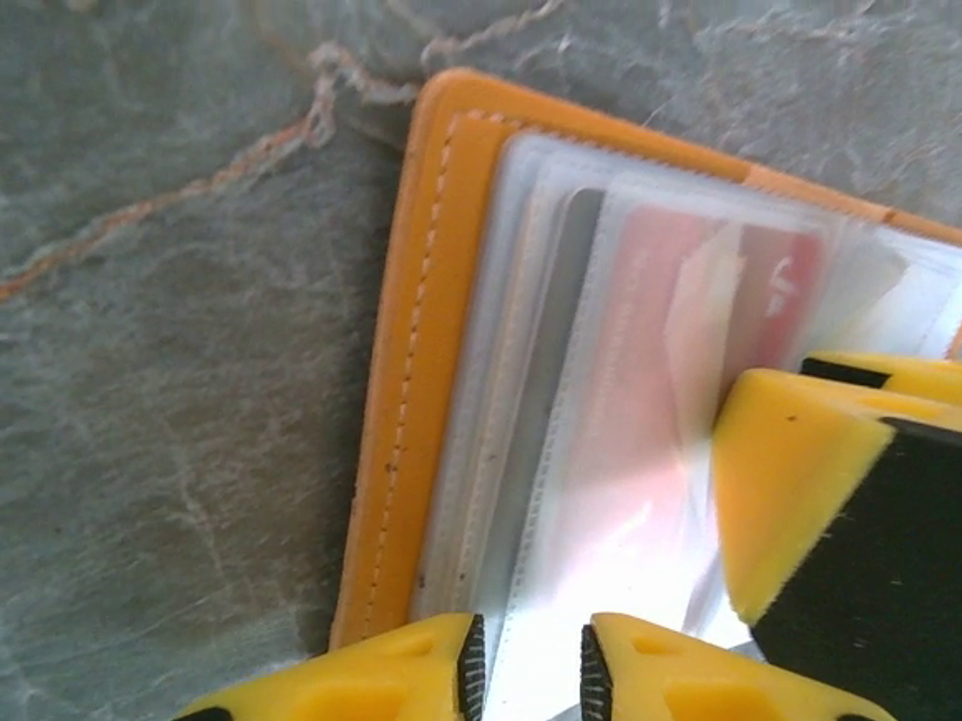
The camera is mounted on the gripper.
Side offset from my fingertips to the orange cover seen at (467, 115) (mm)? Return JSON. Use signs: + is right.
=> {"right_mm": -7}
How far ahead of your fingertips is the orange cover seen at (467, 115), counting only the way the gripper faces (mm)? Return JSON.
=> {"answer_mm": 8}
